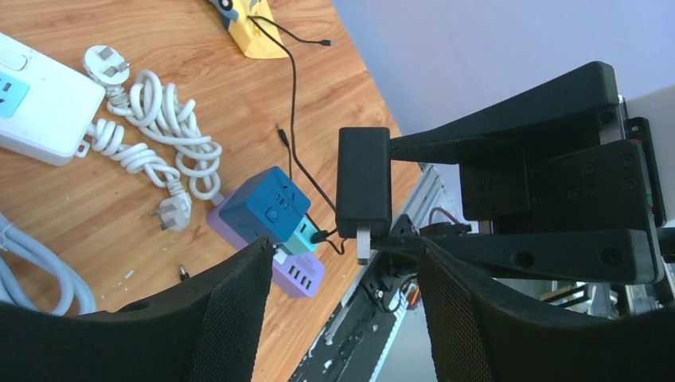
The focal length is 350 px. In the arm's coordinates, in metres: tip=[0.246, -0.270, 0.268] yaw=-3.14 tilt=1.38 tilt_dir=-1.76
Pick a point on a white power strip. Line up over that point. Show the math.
White power strip: at (50, 95)
Spot straight below the gripper: (143, 291)
Error right in the image: about -0.116 m
Error up in the image: about 0.136 m
Image right, in the arm's axes = (cos(yaw), sin(yaw)) = (cos(-3.14), sin(-3.14)) = (-1.000, -0.002)
Image up, in the arm's axes = (-sin(yaw), cos(yaw)) = (0.002, -1.000)
Move = error right * image right + error up * image up = -0.116 * (-1.000, -0.002) + 0.136 * (0.002, -1.000) = (0.116, -0.136) m
Target = tip + move = (0.246, -0.270) + (0.116, -0.136) = (0.362, -0.406) m
Distance to move = sqrt(0.116^2 + (-0.136)^2) = 0.179 m
Lined up before moving (within 0.02 m)? 0.179 >= 0.02, so no
